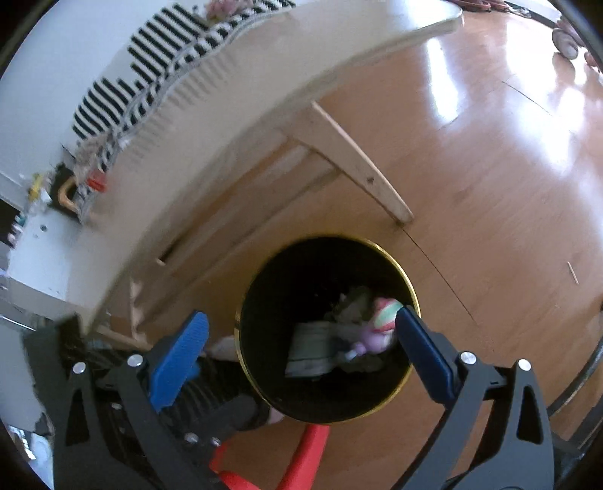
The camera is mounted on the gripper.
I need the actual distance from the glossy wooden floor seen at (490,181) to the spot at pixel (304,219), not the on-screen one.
57.1cm

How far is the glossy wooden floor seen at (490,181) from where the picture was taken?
46.6cm

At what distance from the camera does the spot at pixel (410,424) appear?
38.3cm

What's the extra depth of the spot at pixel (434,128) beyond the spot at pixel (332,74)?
45.2cm

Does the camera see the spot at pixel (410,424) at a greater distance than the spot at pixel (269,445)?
no

